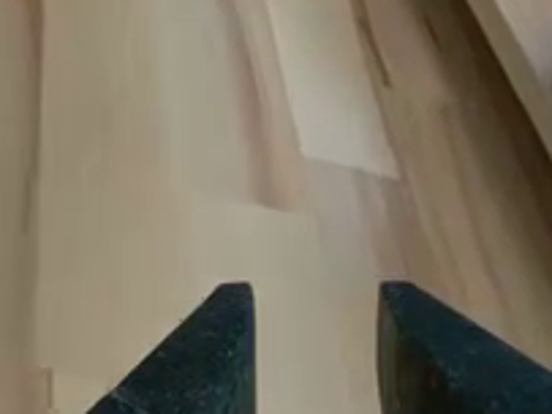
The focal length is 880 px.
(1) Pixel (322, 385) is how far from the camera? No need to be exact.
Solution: Around 0.26 metres.
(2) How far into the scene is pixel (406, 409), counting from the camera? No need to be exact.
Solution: Around 0.10 metres.
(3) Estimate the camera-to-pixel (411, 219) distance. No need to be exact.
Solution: Around 0.32 metres.
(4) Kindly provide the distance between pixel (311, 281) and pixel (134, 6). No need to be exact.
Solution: Around 0.12 metres.
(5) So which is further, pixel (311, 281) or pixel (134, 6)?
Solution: Pixel (134, 6).
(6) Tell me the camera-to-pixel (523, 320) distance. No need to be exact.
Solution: Around 0.32 metres.
